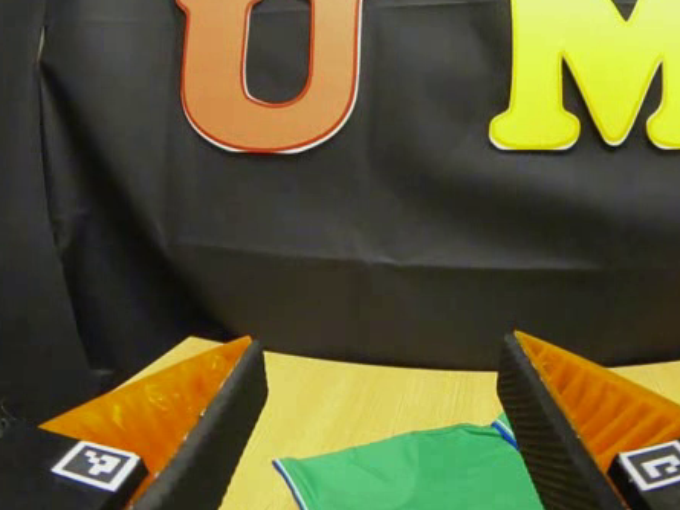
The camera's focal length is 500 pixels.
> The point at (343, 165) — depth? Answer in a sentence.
I'd estimate 589 mm.
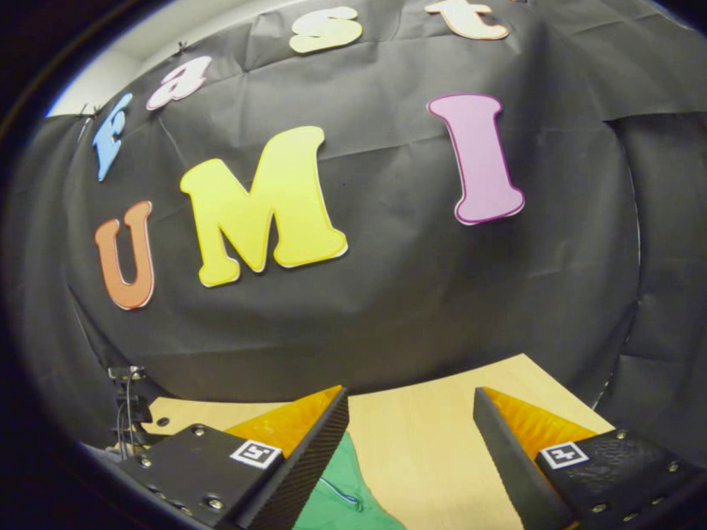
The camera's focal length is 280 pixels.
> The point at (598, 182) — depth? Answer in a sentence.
I'd estimate 433 mm.
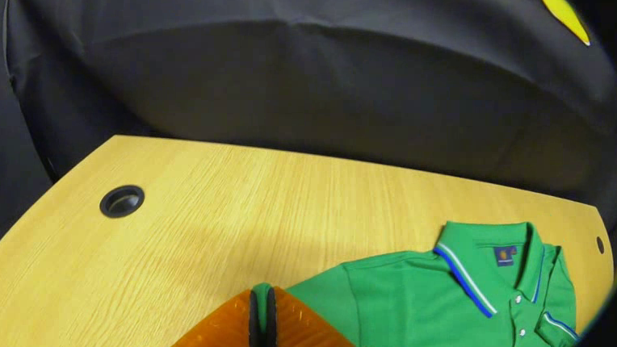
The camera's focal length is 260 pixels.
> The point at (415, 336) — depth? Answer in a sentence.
I'd estimate 129 mm.
